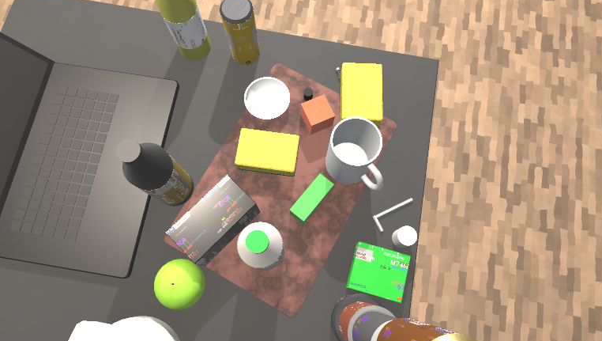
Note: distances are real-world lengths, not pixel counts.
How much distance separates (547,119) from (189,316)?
146.1 cm

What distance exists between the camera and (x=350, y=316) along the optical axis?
529 millimetres

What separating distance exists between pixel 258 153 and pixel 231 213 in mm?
120

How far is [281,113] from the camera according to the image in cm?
72.6

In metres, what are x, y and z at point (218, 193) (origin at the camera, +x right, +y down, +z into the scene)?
(-0.126, 0.035, 0.630)

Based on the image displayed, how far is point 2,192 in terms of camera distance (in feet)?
2.253

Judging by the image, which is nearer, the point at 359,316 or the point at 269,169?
the point at 359,316

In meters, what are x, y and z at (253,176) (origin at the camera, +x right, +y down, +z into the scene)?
(-0.083, 0.009, 0.718)

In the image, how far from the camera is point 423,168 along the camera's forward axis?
2.381 feet

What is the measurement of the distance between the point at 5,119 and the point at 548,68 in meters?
1.728

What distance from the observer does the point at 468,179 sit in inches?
58.17

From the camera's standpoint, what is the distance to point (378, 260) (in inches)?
25.79

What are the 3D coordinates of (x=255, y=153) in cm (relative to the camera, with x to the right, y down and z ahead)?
(-7.6, -2.9, 69.3)

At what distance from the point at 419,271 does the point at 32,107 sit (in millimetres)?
1183

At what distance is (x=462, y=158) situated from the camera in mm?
1498

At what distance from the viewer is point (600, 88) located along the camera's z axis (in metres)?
1.577

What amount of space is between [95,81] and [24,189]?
0.221 metres

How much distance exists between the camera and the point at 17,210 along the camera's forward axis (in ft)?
2.249

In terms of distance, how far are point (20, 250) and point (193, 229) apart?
0.996ft
